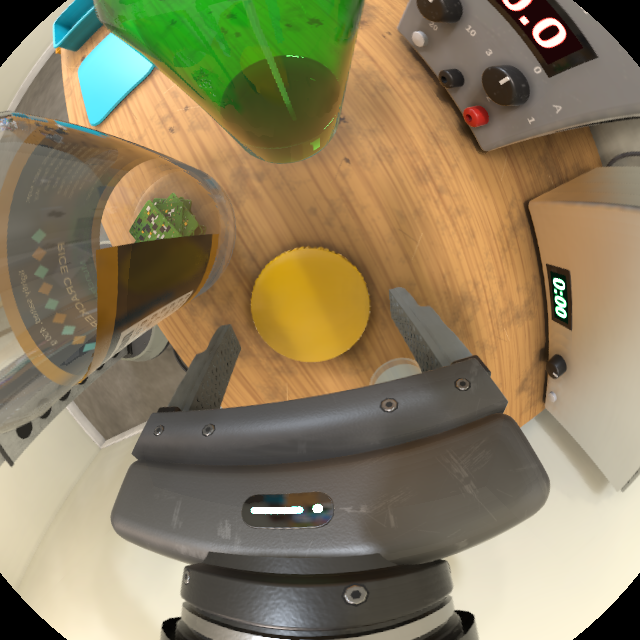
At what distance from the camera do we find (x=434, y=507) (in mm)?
32

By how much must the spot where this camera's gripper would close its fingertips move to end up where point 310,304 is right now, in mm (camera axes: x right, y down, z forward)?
(0, -11, 12)

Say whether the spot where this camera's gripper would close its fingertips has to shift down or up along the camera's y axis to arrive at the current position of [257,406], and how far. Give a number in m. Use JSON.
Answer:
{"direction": "down", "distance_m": 0.025}

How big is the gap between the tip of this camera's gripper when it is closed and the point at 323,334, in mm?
23

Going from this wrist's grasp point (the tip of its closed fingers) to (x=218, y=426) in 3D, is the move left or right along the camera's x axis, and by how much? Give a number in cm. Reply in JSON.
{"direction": "left", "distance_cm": 2.3}

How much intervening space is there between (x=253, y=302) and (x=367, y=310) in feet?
0.256

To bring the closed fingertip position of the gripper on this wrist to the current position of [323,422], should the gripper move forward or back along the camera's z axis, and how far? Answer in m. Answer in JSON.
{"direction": "back", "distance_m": 0.095}

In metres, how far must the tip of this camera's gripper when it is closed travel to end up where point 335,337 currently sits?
0.029

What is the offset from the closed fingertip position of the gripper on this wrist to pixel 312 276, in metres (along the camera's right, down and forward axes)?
(0.001, -0.028, 0.005)

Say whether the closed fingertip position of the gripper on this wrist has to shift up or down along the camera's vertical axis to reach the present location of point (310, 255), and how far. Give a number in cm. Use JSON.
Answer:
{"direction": "up", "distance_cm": 4.1}

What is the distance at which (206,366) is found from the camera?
114 mm

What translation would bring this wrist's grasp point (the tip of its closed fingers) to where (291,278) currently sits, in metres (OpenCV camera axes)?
(-0.013, -0.027, 0.005)

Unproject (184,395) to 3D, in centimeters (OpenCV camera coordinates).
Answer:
(-6.1, 3.4, 9.5)

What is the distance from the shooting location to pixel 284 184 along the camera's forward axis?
0.493 ft

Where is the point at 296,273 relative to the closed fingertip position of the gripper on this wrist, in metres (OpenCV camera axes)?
(-0.009, -0.030, 0.004)

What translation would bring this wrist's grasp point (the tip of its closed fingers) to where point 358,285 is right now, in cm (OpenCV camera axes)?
(3.1, -2.3, 0.7)

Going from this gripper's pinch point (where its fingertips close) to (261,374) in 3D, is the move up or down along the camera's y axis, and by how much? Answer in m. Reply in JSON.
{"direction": "down", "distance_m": 0.046}

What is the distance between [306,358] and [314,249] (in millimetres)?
78

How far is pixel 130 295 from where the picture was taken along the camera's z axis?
6.2 cm

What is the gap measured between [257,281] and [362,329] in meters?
0.079
